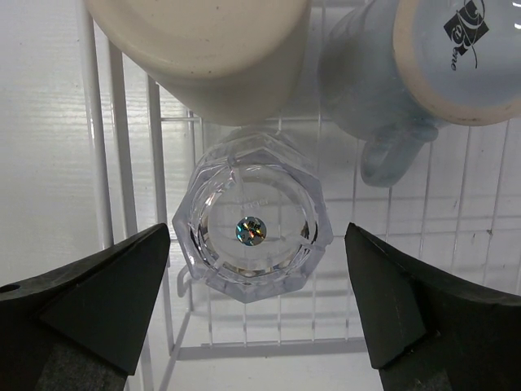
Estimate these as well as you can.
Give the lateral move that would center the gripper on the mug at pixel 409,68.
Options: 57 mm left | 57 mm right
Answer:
57 mm right
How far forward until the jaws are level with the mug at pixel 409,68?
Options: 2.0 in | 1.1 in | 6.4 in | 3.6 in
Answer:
1.1 in
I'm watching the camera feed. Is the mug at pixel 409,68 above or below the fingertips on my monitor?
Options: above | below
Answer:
above
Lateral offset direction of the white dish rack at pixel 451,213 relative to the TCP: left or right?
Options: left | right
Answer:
right
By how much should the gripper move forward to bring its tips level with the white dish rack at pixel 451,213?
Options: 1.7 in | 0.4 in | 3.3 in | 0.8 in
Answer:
3.3 in
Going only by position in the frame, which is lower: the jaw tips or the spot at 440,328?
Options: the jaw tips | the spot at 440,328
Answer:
the spot at 440,328
